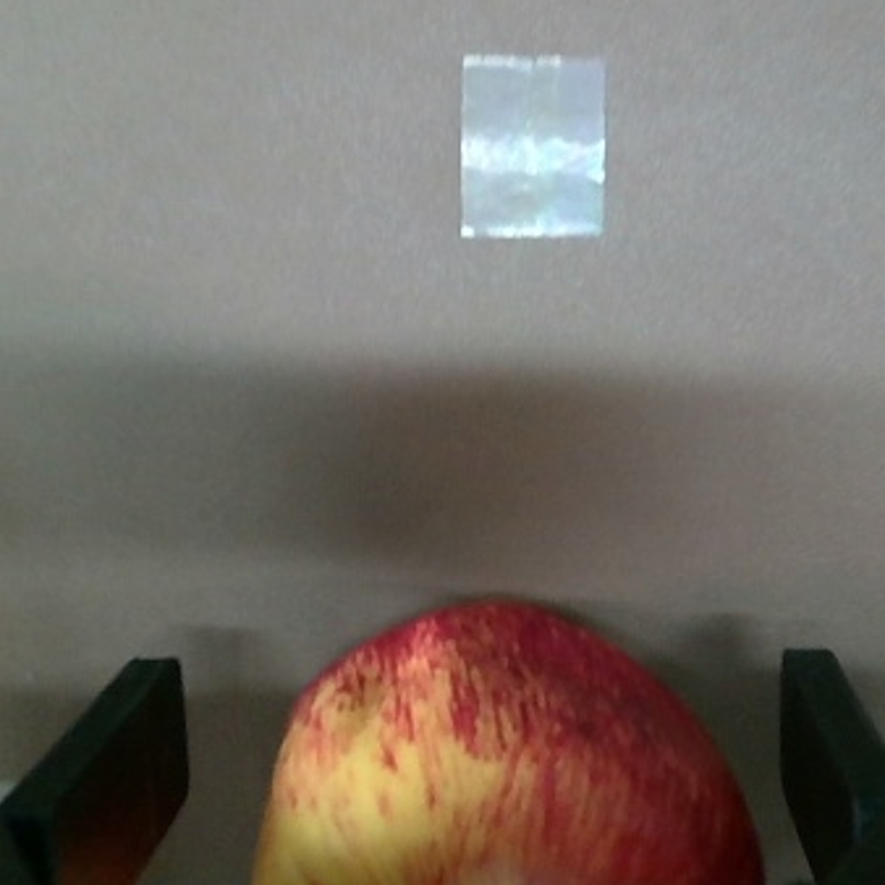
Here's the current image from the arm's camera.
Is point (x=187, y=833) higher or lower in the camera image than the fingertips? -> Point (x=187, y=833) is lower in the camera image.
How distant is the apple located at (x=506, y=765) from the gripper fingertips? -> 49 millimeters in a straight line.
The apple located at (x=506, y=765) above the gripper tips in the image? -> No.
